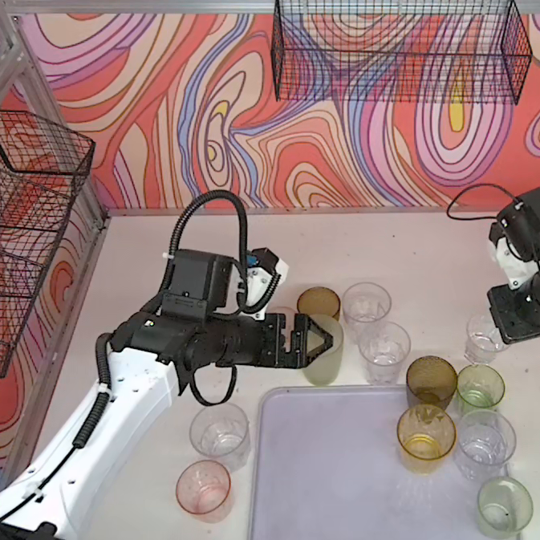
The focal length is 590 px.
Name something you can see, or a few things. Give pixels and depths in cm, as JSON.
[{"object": "pale green textured cup", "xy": [505, 504], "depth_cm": 84.7}, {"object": "yellow smooth cup", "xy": [425, 434], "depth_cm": 91.6}, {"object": "pink cup", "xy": [204, 489], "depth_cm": 86.0}, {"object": "lavender plastic tray", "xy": [332, 484], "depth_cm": 87.0}]
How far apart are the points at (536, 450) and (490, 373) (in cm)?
14.3
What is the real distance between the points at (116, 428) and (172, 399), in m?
0.078
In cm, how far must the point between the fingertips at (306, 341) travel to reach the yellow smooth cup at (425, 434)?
26.2
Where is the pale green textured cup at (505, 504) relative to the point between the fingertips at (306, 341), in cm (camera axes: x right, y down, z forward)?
28.2, 24.0, 4.3
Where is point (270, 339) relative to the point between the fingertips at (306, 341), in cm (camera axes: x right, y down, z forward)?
-3.5, -1.4, -10.0
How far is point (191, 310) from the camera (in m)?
0.626
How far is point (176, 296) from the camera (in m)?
0.630
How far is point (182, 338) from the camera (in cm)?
57.2
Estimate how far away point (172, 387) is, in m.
0.552
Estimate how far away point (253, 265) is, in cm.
73.6
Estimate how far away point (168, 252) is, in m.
0.636
